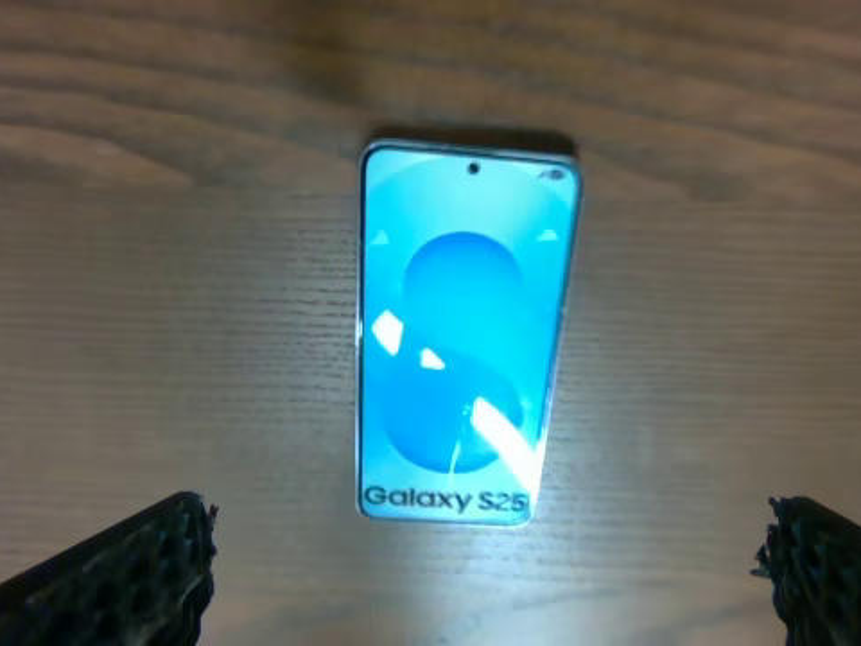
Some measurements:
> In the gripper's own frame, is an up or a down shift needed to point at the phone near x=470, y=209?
Up.
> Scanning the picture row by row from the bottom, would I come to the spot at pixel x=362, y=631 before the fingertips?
Yes.
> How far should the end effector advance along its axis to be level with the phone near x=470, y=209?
4.4 in forward.
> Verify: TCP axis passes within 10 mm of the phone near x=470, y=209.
no
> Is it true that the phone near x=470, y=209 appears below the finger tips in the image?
No.
